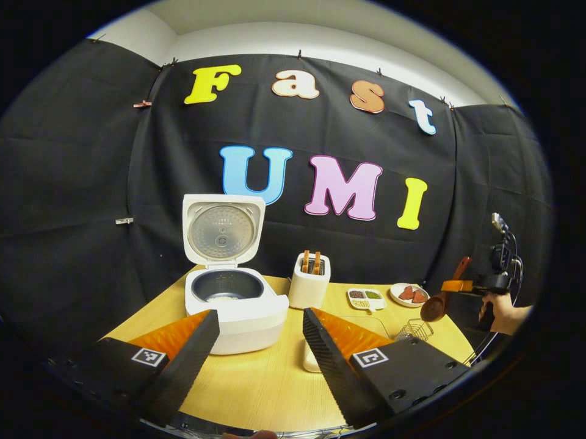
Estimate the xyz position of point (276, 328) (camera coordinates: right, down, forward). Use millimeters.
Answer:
(-26, 276, 371)

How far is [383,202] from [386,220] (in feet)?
0.33

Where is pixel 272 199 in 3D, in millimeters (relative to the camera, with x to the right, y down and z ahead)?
(-92, -103, 883)

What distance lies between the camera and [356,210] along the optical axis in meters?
0.90

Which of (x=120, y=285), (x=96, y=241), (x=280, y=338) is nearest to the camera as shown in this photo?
(x=280, y=338)

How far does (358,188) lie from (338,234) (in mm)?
263

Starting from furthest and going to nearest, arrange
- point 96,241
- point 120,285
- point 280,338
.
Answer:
point 120,285 > point 96,241 > point 280,338

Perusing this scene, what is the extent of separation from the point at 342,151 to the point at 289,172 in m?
0.28

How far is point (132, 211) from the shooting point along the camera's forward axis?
2.496 ft

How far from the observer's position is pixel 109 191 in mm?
606

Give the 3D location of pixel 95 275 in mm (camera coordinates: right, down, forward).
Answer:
(-888, 294, 509)

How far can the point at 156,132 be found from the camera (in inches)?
29.07

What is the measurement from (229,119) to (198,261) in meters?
0.75

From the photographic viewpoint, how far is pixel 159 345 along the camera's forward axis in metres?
0.07

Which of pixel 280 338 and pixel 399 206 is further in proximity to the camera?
pixel 399 206

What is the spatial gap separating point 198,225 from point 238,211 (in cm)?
12.4

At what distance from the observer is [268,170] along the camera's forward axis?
85.9 cm

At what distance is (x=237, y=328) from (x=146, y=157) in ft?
3.27

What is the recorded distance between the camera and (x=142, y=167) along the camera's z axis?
754mm

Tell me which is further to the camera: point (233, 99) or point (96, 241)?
point (233, 99)

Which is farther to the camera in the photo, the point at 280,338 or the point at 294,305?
the point at 294,305

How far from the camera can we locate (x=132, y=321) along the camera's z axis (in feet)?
1.18

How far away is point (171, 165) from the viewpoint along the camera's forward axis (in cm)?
78.6
